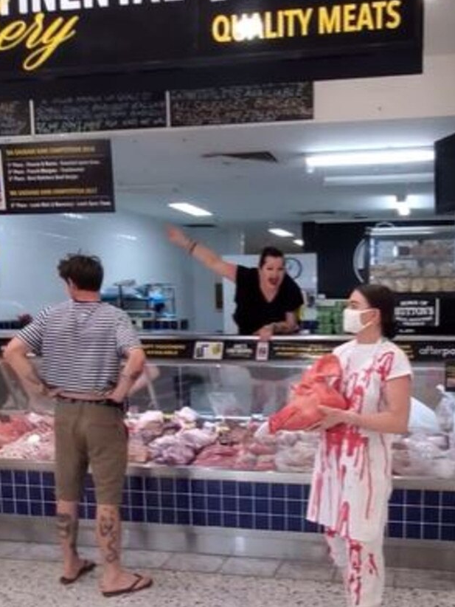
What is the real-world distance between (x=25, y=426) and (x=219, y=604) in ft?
5.83

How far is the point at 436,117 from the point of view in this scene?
533cm

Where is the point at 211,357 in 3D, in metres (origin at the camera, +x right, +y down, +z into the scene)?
(-0.09, 0.29, 3.79)

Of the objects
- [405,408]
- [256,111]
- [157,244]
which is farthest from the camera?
[157,244]

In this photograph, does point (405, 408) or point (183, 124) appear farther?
point (183, 124)

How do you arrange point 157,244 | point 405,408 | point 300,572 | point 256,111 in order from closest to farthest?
point 405,408 → point 300,572 → point 256,111 → point 157,244

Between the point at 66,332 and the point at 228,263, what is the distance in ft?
4.60

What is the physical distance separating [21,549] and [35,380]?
1167 mm

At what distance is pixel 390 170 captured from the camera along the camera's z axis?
799 centimetres

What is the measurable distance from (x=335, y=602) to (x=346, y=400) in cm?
120

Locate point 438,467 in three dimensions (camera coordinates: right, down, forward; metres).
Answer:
(1.09, 0.84, 3.58)

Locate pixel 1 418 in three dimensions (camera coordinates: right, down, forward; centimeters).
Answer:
(-142, 72, 442)

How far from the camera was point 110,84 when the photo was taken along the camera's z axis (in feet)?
9.05

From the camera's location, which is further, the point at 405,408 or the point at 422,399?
the point at 422,399

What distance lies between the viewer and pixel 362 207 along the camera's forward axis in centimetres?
1148

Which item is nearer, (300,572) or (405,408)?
(405,408)

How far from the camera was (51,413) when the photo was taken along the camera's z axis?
443 centimetres

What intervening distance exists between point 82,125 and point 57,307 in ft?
8.01

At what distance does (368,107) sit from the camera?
543 centimetres

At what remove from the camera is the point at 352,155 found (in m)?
7.09

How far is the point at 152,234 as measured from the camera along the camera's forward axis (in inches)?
530

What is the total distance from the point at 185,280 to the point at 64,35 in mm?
12820

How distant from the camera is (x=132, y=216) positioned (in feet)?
41.0
